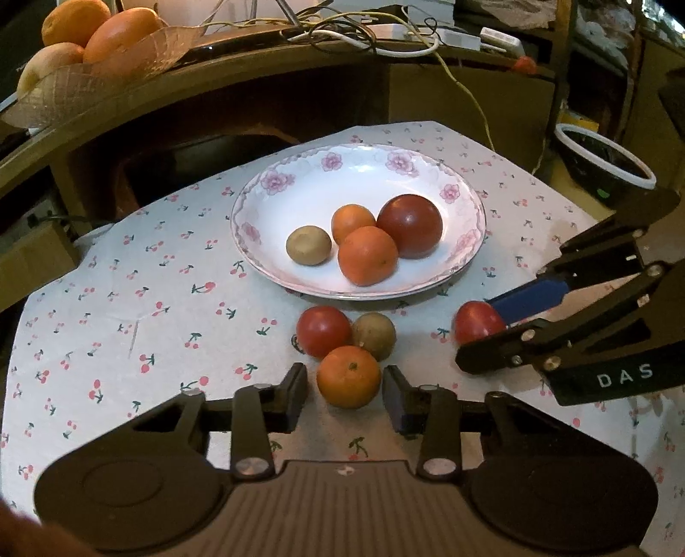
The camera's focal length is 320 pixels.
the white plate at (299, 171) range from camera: 26 centimeters.
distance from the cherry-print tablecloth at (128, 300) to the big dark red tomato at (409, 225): 21 centimeters.
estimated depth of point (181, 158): 34 centimeters.
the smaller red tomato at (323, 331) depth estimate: 16 centimeters.
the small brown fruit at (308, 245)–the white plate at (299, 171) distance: 10 centimeters.
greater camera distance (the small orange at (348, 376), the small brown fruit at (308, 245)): The small brown fruit.
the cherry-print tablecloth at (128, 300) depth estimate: 20 centimeters.
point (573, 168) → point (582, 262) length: 51 centimeters.
